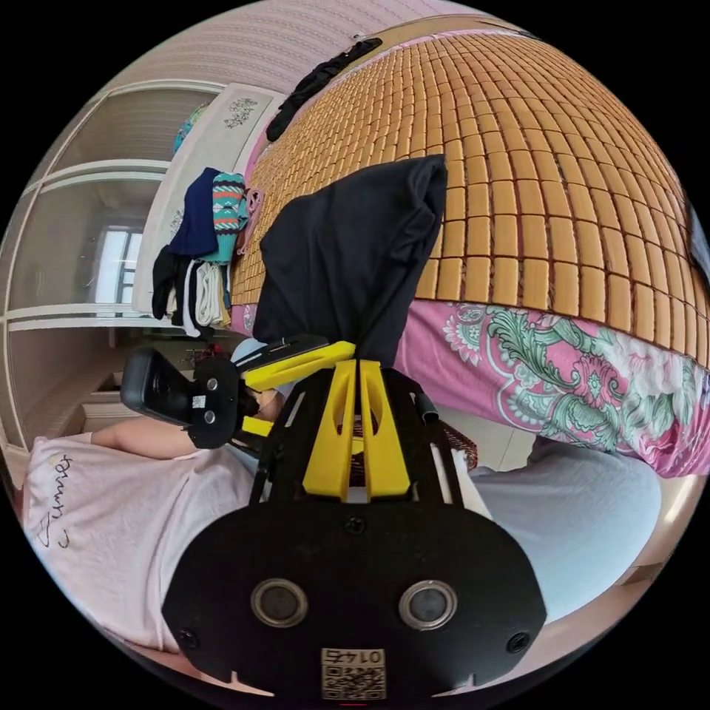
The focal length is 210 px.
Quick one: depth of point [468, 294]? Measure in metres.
Depth: 0.147 metres.
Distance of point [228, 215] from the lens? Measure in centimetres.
Somewhere near 47.0 centimetres.
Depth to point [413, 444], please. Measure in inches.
Close to 2.7 inches.
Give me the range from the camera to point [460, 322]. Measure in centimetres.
15.7 centimetres, roughly.
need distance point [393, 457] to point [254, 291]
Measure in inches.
Estimated: 22.4 inches.
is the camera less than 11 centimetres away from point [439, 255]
No
